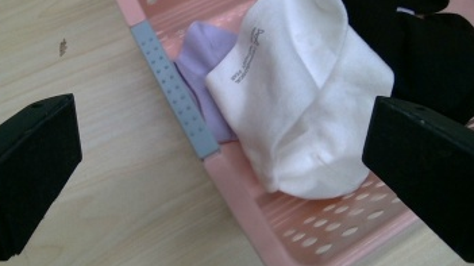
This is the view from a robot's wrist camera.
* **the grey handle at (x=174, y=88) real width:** 1.0cm.
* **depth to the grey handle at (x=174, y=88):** 14.2cm.
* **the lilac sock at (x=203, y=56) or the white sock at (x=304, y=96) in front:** The white sock.
